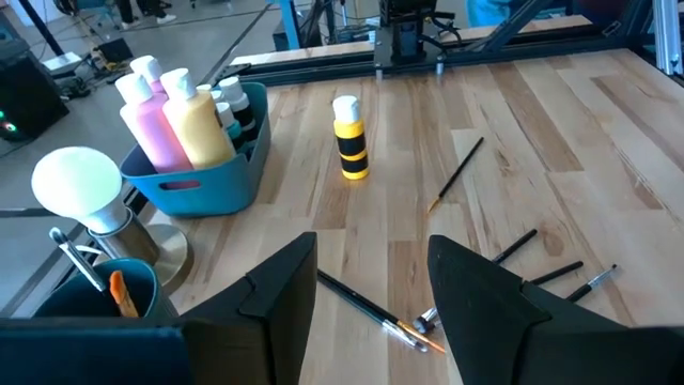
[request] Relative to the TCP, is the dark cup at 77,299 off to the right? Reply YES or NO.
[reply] NO
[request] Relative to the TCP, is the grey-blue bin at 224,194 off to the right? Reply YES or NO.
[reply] NO
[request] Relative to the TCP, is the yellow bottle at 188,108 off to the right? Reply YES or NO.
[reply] NO
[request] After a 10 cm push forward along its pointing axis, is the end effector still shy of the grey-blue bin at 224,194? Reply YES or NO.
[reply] YES
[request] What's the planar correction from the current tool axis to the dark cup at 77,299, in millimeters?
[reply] 191 mm to the left, 91 mm down
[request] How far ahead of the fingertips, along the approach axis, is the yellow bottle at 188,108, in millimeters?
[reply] Roughly 248 mm
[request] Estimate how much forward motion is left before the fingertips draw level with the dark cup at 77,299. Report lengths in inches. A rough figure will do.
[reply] Roughly 4 in
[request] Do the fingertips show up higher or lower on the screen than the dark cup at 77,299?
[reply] Higher
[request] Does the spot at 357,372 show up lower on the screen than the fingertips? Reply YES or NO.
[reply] YES
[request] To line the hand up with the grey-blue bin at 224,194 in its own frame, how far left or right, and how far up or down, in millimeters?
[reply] 145 mm to the left, 76 mm down
